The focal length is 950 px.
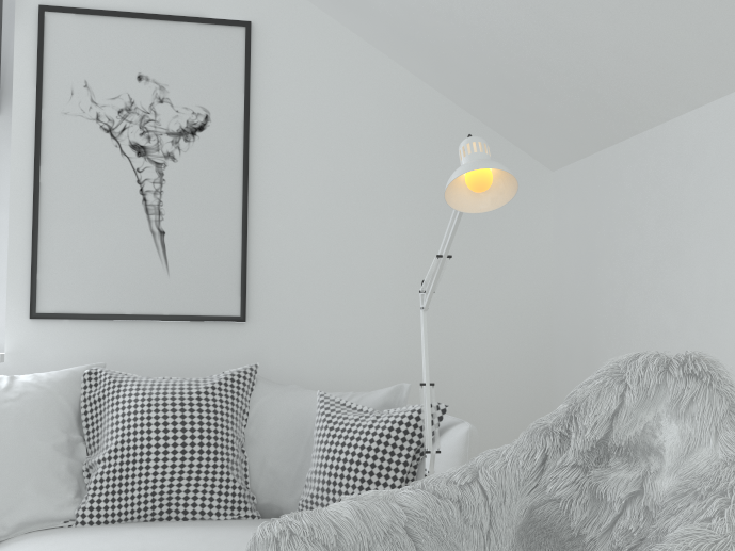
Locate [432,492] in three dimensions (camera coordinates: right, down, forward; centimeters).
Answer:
(12, 41, 176)

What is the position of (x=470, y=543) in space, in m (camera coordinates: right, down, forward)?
(0.19, 0.49, 1.72)

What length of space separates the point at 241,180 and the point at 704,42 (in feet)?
5.45

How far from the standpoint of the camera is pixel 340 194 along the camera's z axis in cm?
343

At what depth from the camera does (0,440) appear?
2.64m

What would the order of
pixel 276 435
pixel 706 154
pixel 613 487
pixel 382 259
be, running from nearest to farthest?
pixel 613 487
pixel 706 154
pixel 276 435
pixel 382 259

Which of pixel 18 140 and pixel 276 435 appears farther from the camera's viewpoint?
pixel 18 140

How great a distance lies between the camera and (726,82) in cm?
239

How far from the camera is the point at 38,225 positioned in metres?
3.21

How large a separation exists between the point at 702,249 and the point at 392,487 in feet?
3.43

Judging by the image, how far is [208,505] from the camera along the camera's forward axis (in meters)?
2.67

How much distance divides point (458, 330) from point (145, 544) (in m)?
1.50

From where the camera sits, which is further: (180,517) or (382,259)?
(382,259)

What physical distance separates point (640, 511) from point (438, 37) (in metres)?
1.93

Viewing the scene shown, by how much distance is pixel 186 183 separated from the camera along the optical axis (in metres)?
3.31

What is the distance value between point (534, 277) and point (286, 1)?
1363 mm

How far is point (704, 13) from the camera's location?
219cm

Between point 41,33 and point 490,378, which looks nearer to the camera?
point 41,33

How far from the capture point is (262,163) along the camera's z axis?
3.38m

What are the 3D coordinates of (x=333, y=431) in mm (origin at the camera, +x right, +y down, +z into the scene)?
(-94, 430, 2602)

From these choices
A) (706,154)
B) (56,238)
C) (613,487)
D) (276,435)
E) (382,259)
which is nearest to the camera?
(613,487)

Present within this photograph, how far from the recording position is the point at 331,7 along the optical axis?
3387 millimetres

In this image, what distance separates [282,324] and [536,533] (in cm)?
177
